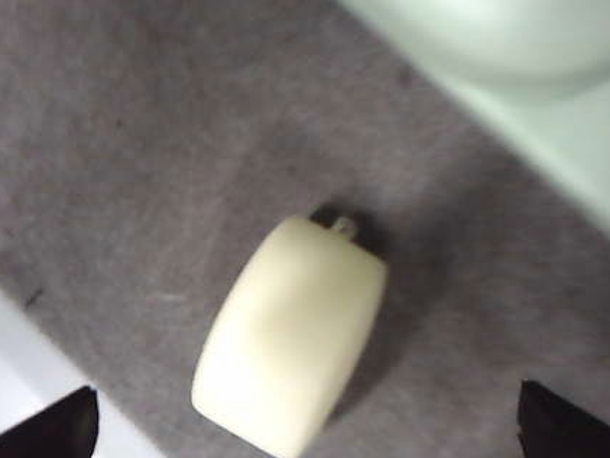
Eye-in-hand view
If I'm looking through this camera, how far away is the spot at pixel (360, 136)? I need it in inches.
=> 7.5
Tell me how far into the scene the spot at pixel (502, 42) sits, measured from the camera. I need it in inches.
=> 4.1
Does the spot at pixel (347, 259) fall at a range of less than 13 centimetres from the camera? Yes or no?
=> No.
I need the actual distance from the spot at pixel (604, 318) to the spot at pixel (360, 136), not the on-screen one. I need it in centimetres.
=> 8.4
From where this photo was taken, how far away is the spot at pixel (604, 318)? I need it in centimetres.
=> 17.7
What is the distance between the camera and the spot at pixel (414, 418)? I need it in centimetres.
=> 19.2
